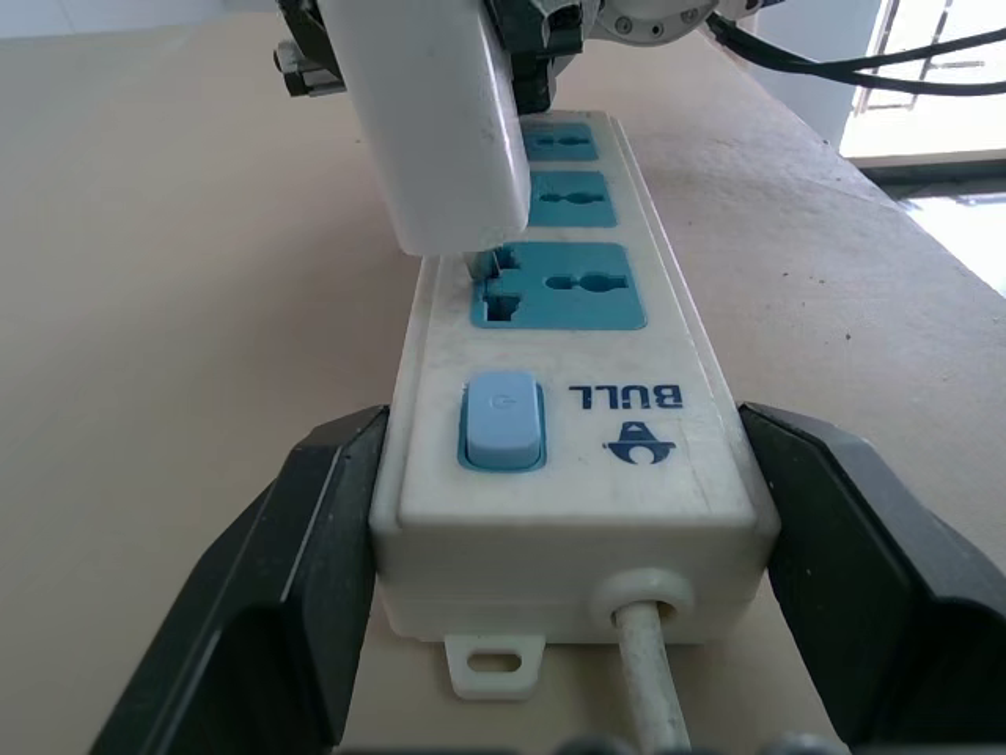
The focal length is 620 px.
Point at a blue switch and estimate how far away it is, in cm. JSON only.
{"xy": [500, 423], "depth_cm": 9.3}
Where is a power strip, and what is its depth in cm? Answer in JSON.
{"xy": [640, 502], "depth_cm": 8.6}
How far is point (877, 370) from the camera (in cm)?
15.1
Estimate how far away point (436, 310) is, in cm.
12.3
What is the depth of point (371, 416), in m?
0.097
